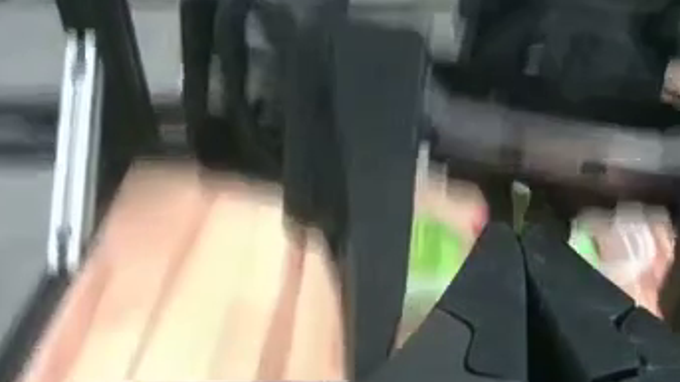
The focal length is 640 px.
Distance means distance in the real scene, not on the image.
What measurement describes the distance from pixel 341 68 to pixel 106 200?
0.402 metres

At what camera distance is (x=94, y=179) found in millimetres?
472

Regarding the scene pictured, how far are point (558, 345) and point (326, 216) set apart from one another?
7.8 cm

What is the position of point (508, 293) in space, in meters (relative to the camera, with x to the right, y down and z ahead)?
(0.020, 0.013, 0.077)

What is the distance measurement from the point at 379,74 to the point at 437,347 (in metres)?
0.076

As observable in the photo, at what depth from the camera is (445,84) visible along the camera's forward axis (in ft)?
0.501

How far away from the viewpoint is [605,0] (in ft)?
0.478

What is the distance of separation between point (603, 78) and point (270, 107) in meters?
0.081

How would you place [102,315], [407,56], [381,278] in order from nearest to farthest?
[381,278] < [407,56] < [102,315]

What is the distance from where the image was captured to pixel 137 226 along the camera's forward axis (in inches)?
18.87

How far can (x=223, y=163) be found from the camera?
17.0 centimetres

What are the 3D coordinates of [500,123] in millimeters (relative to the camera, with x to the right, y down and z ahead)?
(38, -16, 150)

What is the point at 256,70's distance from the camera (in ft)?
0.517

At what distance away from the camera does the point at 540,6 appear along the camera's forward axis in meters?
0.147

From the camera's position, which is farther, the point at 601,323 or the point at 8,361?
the point at 8,361

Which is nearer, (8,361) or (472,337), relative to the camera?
(472,337)

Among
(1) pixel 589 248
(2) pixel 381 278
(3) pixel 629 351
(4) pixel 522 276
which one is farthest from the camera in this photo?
(1) pixel 589 248

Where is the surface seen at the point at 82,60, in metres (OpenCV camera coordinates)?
(-0.173, -0.090, 0.468)

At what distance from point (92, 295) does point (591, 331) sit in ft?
1.339

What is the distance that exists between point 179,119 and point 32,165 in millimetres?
109

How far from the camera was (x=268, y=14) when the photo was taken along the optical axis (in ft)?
0.487

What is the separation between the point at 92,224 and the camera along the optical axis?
18.50 inches

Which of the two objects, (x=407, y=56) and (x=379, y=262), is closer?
(x=379, y=262)
